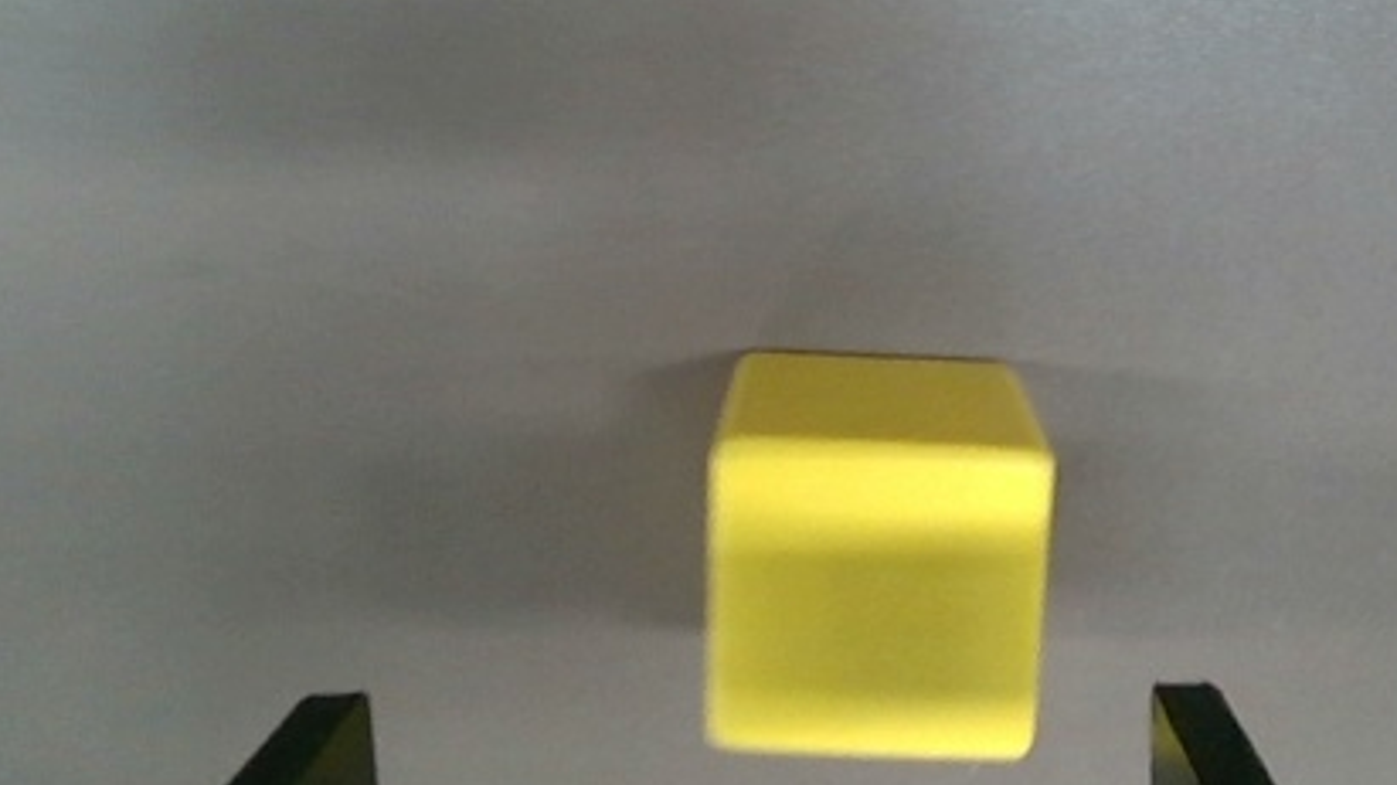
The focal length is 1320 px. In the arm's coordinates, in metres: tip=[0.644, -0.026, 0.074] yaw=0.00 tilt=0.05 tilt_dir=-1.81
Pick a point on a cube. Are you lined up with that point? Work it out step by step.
Cube: pixel (882, 555)
Where the gripper would land: (778, 606)
Error right in the image ≈ 0.015 m
Error up in the image ≈ 0.008 m
Image right, in the arm's axes = (cos(yaw), sin(yaw)) = (cos(0.00), sin(0.00)) = (1.000, 0.000)
Image up, in the arm's axes = (-sin(yaw), cos(yaw)) = (0.000, 1.000)
Move = error right × image right + error up × image up = 0.015 × (1.000, 0.000) + 0.008 × (0.000, 1.000) = (0.015, 0.008) m
New position = tip + move = (0.644, -0.026) + (0.015, 0.008) = (0.659, -0.018) m
Length of the move = √(0.015² + 0.008²) = 0.017 m
Lined up (within 0.02 m)? 0.017 < 0.02, so yes
